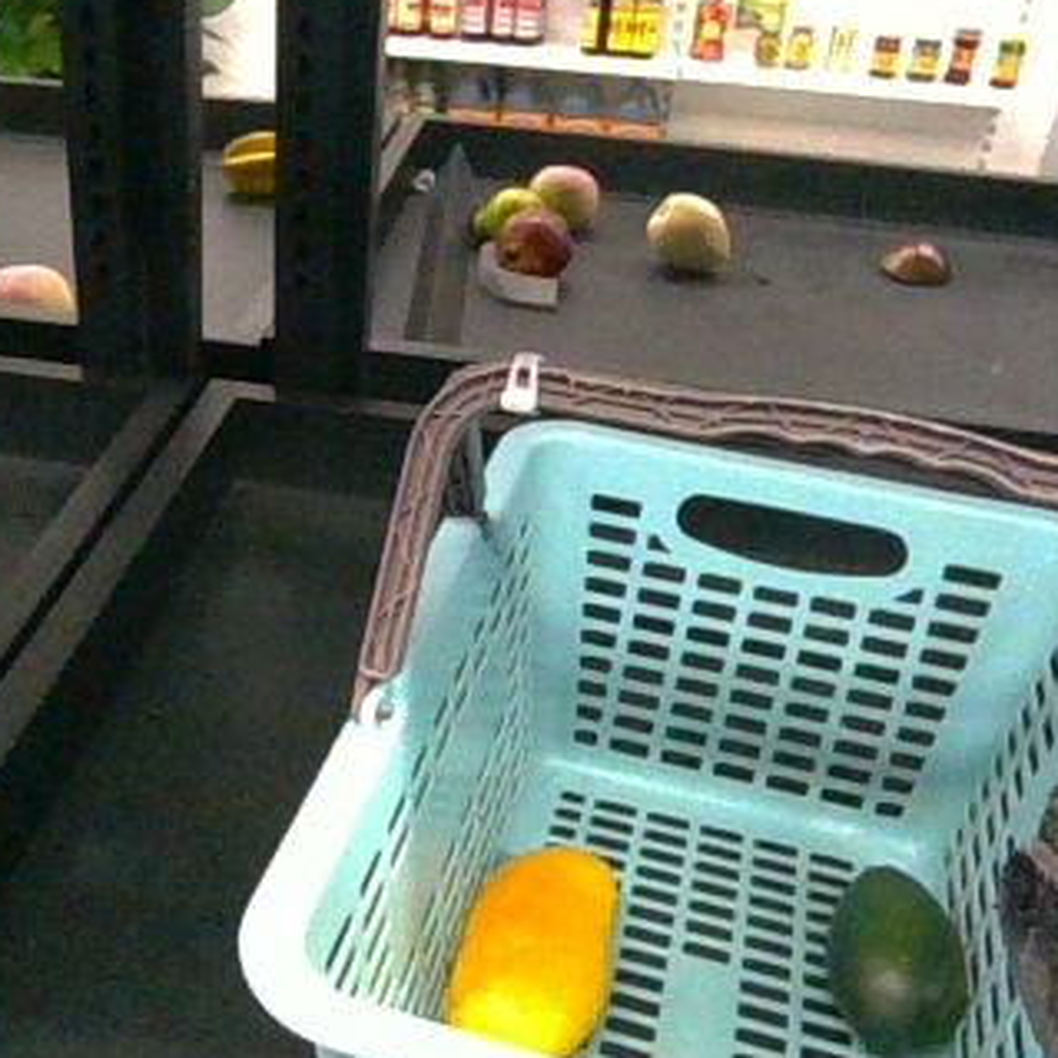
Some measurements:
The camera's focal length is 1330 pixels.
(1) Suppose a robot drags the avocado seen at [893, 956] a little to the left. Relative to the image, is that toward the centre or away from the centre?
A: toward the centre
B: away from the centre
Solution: A
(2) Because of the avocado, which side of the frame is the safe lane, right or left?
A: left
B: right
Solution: A
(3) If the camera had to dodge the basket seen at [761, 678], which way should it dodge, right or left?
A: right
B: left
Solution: B
